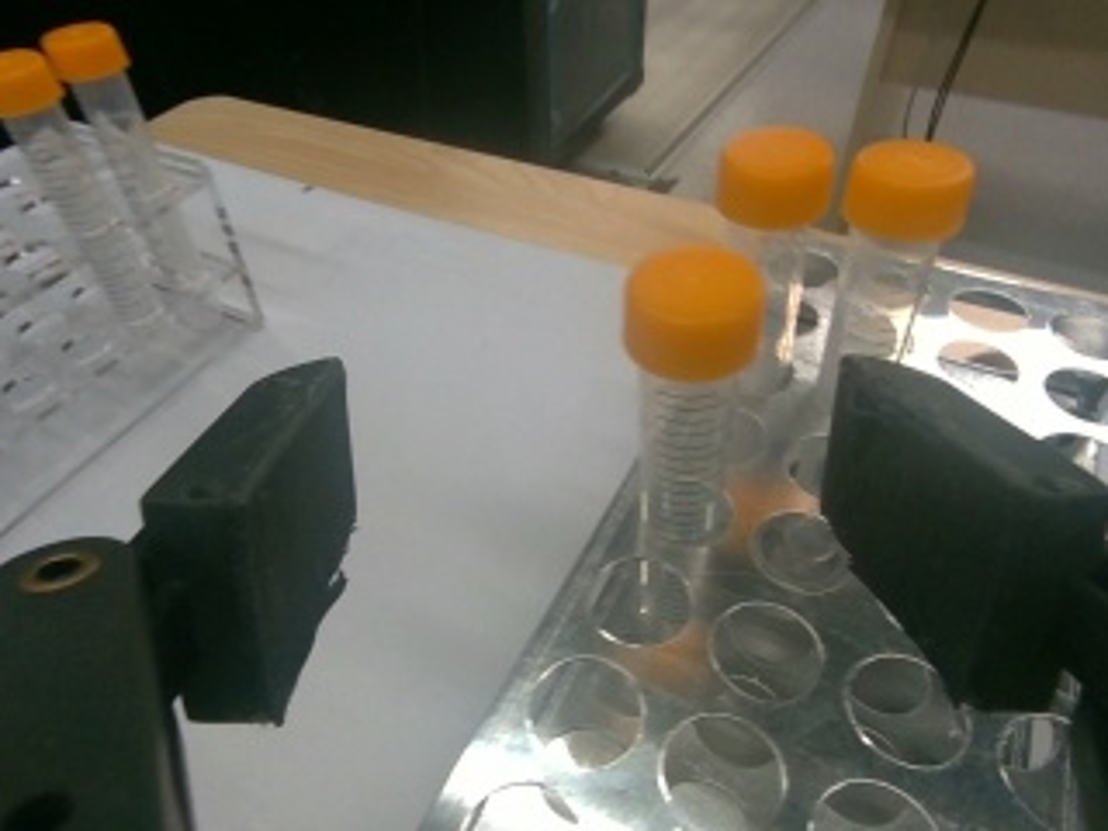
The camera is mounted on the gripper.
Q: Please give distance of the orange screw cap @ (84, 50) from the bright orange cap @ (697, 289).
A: 218 millimetres
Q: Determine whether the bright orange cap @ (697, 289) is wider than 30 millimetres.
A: no
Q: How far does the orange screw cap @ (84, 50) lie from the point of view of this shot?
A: 226 millimetres
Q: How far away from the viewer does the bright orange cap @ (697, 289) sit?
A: 110 millimetres
